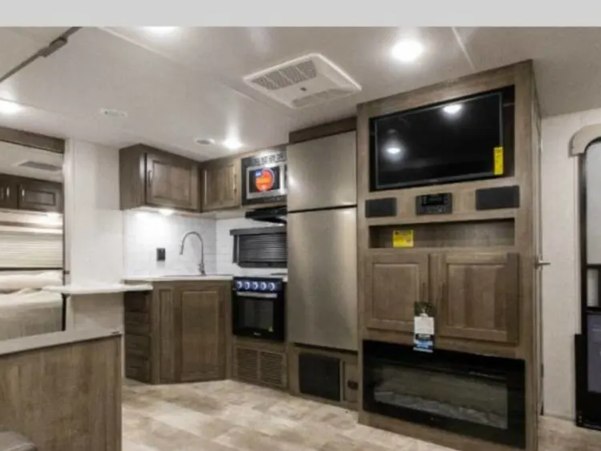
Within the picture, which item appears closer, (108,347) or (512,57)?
(108,347)

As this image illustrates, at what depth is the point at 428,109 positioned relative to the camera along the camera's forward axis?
2233 millimetres

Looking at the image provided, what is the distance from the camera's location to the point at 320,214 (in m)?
2.83

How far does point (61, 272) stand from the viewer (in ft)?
11.8

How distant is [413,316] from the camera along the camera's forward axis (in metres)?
2.15

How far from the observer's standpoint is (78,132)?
10.8 feet

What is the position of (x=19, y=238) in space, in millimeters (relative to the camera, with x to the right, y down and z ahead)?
(-2736, 145, 3835)

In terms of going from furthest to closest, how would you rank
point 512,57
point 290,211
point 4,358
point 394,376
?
point 290,211
point 394,376
point 512,57
point 4,358

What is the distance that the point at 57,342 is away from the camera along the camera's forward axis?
1403 mm

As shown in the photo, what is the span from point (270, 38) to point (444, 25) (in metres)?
0.79

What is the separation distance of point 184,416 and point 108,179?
92.1 inches

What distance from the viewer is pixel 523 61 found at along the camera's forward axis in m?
1.88

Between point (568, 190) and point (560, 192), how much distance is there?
0.05 metres

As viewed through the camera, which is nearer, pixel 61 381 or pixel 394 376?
pixel 61 381

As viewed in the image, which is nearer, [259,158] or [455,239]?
[455,239]

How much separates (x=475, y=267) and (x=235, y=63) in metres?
1.72

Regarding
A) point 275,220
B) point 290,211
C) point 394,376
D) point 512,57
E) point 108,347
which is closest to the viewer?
point 108,347

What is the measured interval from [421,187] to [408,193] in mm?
92

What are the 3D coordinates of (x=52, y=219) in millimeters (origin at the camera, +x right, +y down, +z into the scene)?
(-2375, -36, 3757)

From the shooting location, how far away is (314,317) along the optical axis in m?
2.80

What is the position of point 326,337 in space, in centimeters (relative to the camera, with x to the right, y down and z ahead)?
(20, 87, 273)

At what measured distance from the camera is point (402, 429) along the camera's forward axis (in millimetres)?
2147

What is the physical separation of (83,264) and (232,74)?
2371mm
